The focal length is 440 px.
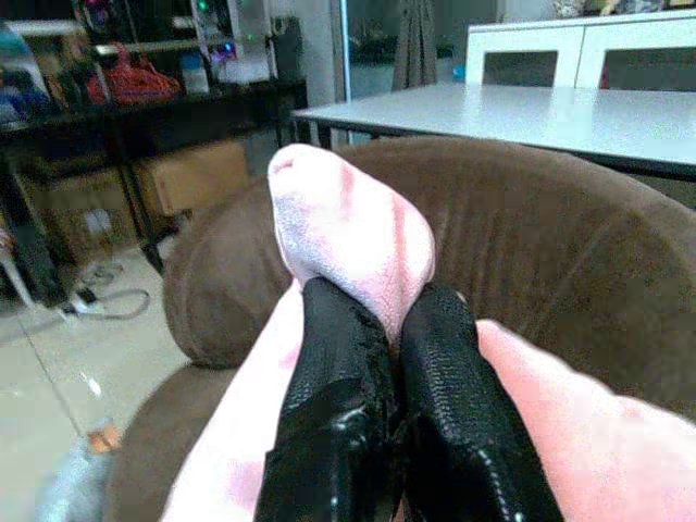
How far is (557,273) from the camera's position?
58.0 centimetres

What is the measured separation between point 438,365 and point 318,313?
22mm

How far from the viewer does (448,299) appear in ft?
0.27

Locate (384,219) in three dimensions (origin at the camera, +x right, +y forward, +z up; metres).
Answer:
(0.008, 0.088, 0.008)

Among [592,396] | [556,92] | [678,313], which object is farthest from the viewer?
[556,92]

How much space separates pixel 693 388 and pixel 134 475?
672 millimetres

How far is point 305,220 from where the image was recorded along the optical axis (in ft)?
0.30

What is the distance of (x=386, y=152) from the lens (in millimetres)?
795

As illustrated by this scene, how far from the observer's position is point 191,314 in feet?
2.47

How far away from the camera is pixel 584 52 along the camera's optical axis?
1.18 meters

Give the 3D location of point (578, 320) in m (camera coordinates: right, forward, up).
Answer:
(0.284, 0.537, -0.075)

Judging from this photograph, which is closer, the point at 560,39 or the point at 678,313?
the point at 678,313

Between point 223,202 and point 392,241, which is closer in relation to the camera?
point 392,241

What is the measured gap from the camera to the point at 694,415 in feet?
1.27

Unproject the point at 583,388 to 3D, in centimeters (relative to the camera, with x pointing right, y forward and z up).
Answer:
(6.0, 11.1, -3.3)

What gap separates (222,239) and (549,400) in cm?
70.9

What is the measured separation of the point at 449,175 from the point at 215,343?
0.49 m

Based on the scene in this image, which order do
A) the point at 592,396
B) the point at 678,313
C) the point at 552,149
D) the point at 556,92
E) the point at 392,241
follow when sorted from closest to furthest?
1. the point at 392,241
2. the point at 592,396
3. the point at 678,313
4. the point at 552,149
5. the point at 556,92

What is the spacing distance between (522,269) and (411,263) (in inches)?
23.02

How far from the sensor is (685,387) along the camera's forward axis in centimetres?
40.2

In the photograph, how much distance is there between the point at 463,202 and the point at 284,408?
667 mm

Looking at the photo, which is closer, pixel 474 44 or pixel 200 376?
pixel 200 376

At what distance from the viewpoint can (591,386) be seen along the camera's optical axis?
114 mm
